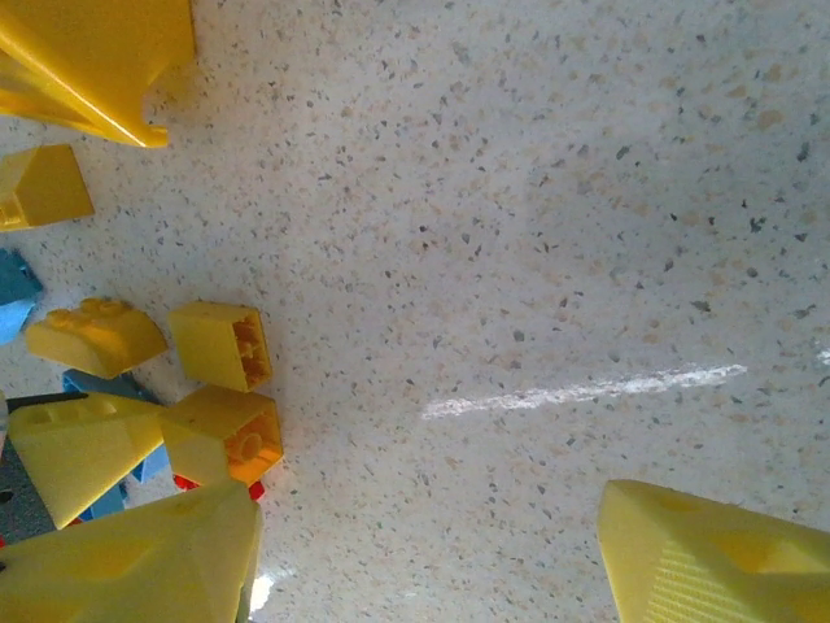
What distance lies between the yellow brick at <217, 338> and the tips of the gripper?
A) 5.4 inches
B) 8.7 inches
A) 5.4 inches
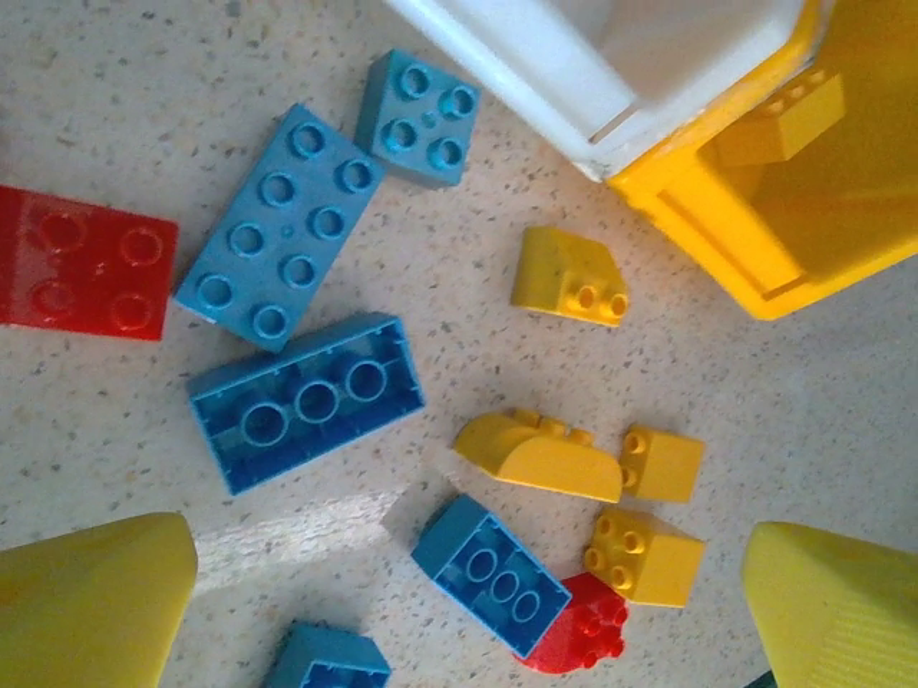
What distance lies between the blue lego at <474, 558> and the tips of the gripper?
A) 8.3 inches
B) 5.0 inches
B) 5.0 inches
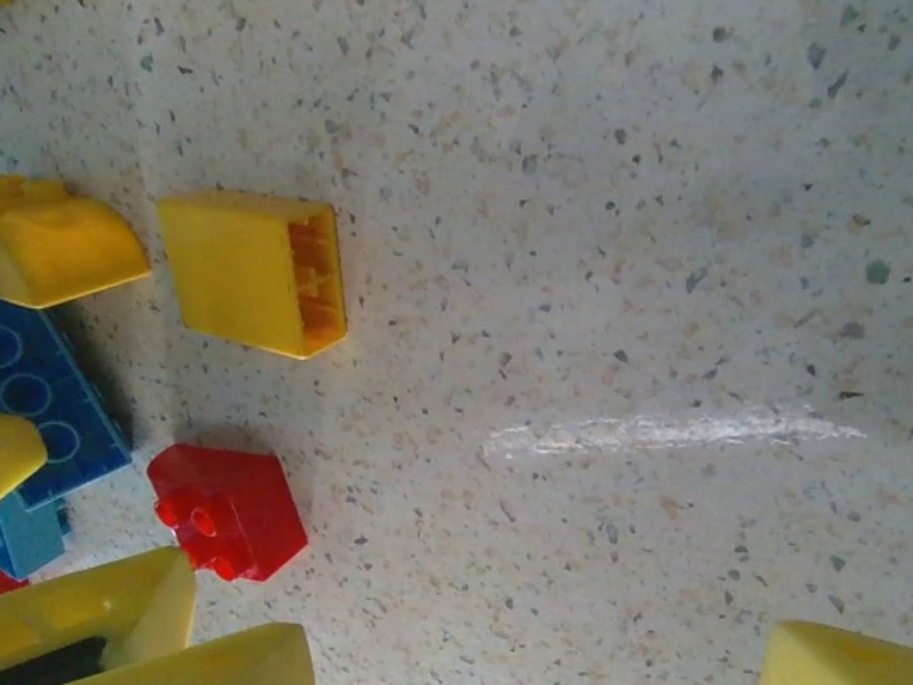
What distance lies between the yellow lego at <256, 263> and the tips of the gripper?
A) 7.9 inches
B) 1.0 inches
C) 3.9 inches
D) 2.0 inches
C) 3.9 inches
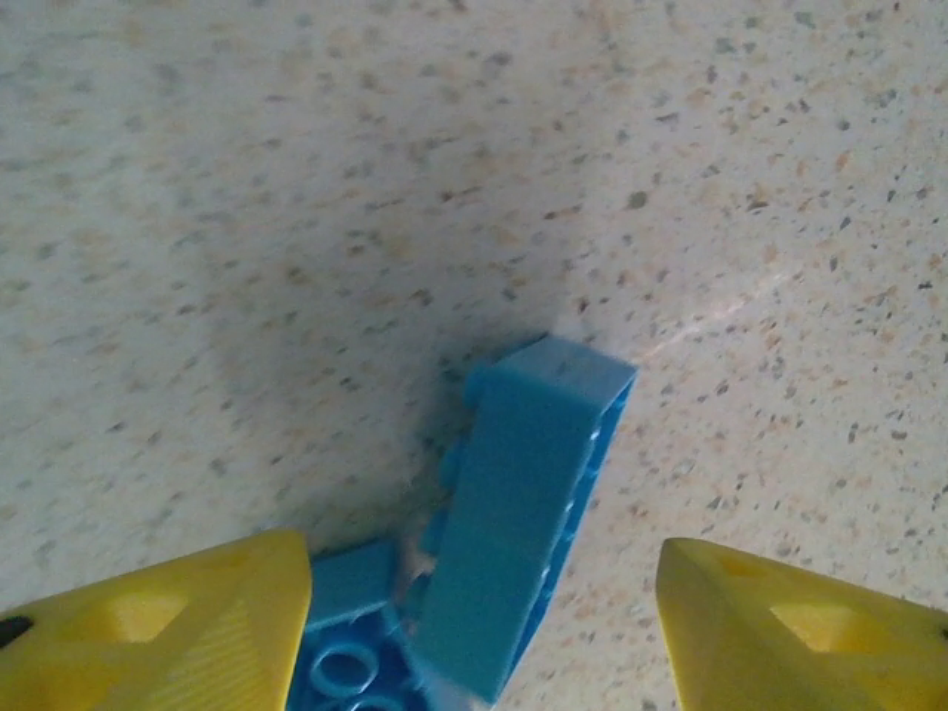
What distance lies between the blue lego at <522, 474> and the tips of the gripper?
A) 1.3 inches
B) 0.6 inches
B) 0.6 inches
